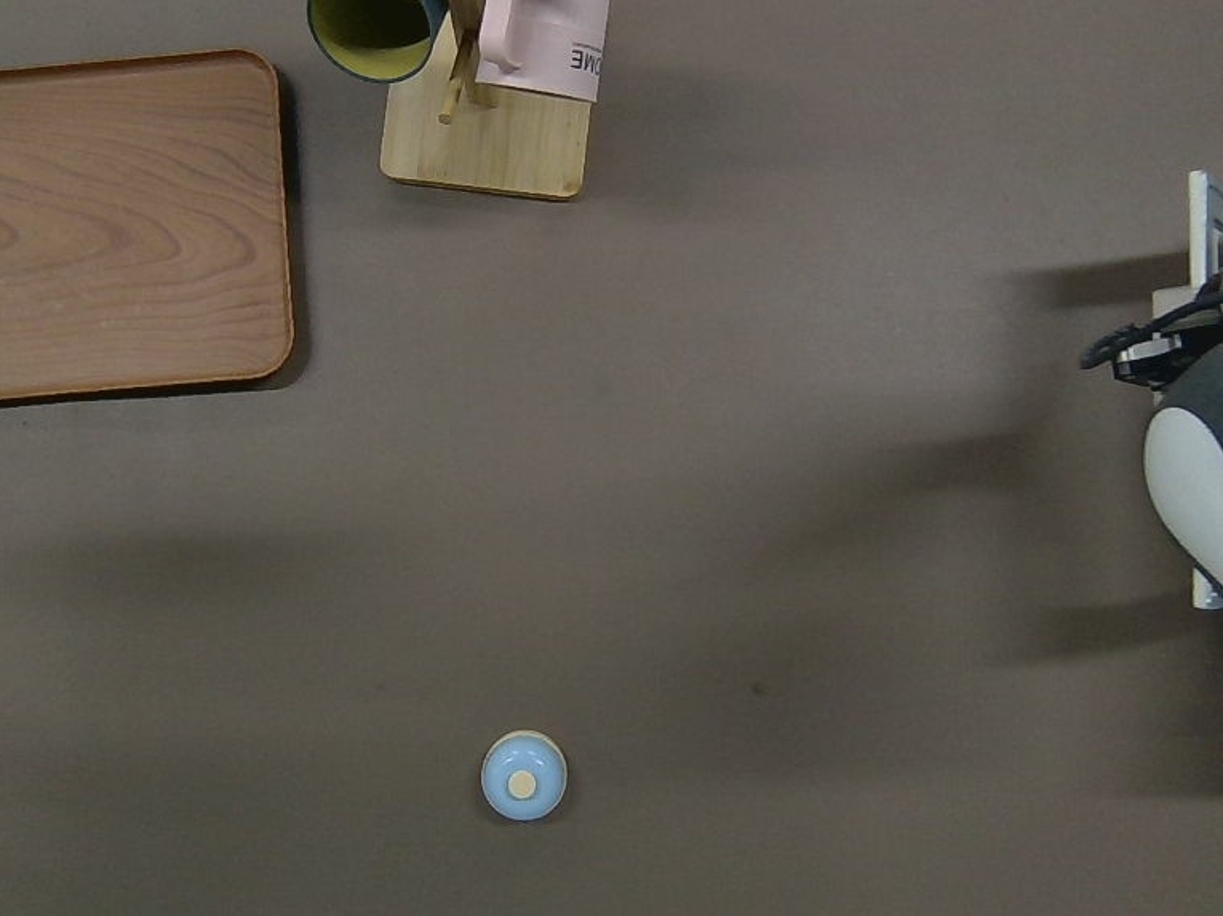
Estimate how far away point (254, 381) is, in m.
0.85
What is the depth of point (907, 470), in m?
0.85
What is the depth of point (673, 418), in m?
0.85
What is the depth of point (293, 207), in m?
0.87
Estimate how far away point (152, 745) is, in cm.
83.0
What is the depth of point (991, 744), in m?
0.84
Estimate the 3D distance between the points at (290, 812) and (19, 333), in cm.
42.4
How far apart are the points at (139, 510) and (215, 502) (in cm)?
5.8
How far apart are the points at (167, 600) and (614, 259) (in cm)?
43.6
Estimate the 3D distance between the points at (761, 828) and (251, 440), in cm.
49.0
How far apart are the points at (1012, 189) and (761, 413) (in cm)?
27.4
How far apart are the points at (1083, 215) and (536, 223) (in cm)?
43.7
